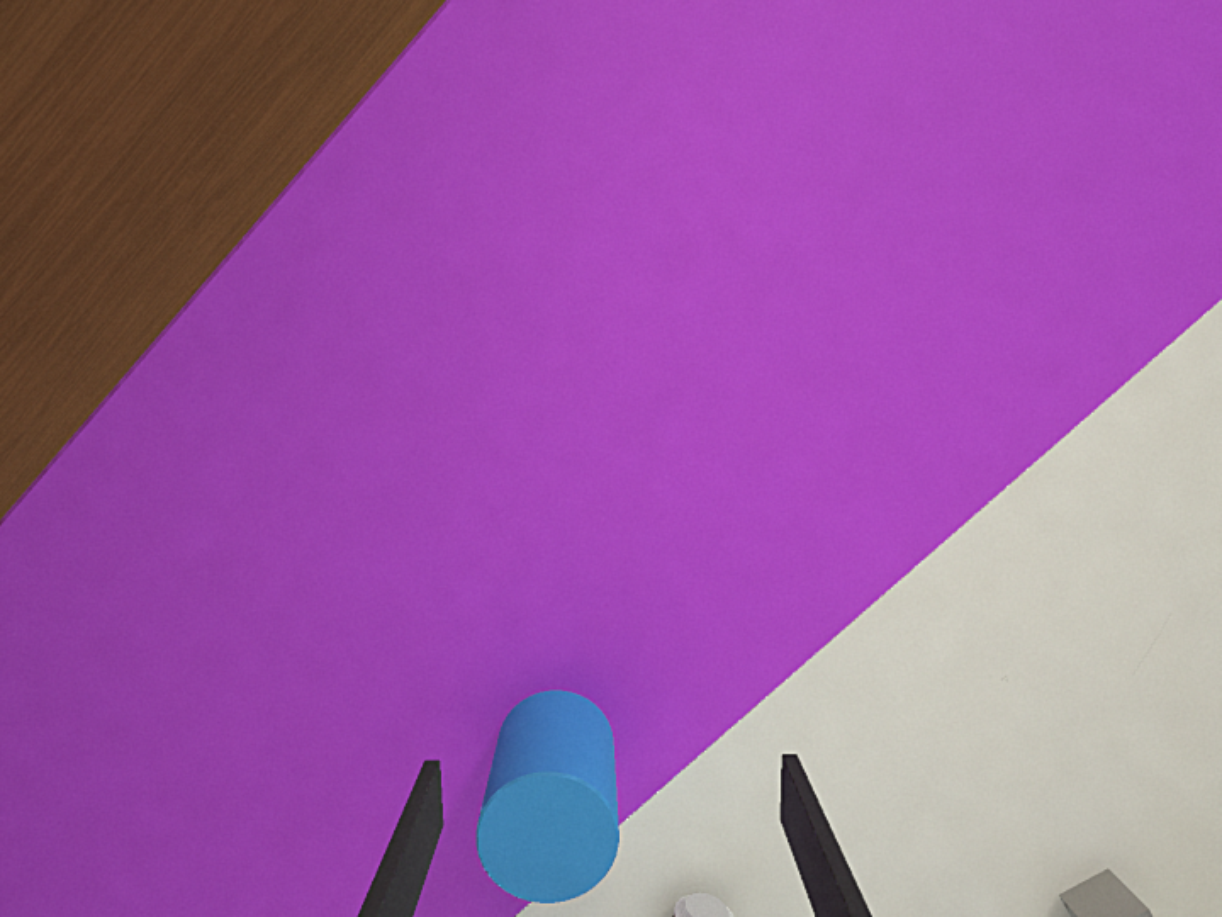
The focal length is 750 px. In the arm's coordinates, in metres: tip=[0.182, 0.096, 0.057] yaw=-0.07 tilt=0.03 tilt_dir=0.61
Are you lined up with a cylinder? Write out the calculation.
Cylinder: at (550, 800)
Where the gripper would land: (603, 629)
Error right in the picture ≈ -0.015 m
Error up in the picture ≈ -0.027 m
Picture right, in the arm's axes = (cos(yaw), sin(yaw)) = (cos(-0.07), sin(-0.07)) = (0.998, -0.070)
Picture up, in the arm's axes = (-sin(yaw), cos(yaw)) = (0.070, 0.998)
Move = error right × picture right + error up × picture up = -0.015 × (0.998, -0.070) + (-0.027) × (0.070, 0.998) = (-0.017, -0.026) m
Target = tip + move = (0.182, 0.096) + (-0.017, -0.026) = (0.165, 0.070) m
Length of the move = √((-0.017)² + (-0.026)²) = 0.031 m
Lined up (within 0.02 m)? 0.031 ≥ 0.02, so no
